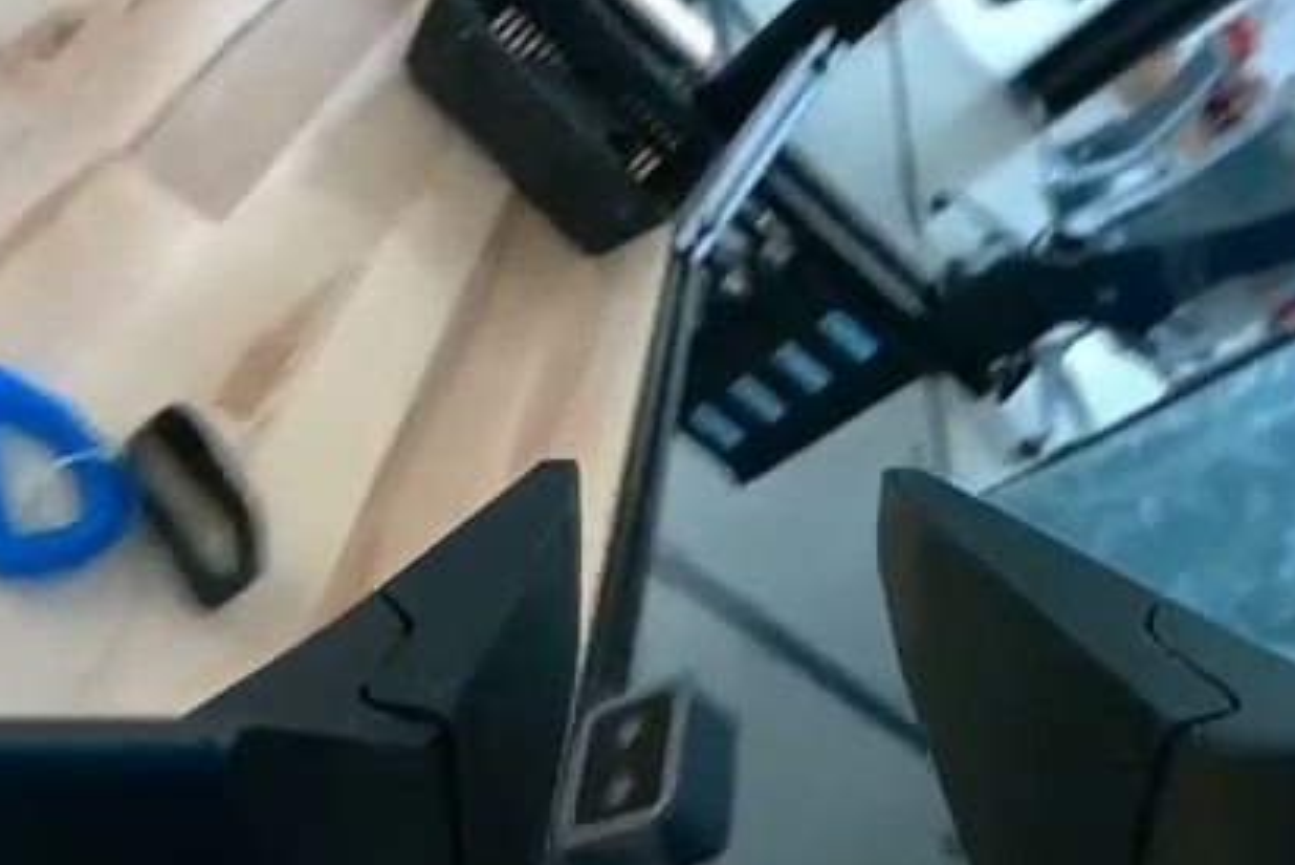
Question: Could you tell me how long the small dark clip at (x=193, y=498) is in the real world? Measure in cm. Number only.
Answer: 5.4

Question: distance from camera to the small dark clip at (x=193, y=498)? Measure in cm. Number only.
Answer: 27.9

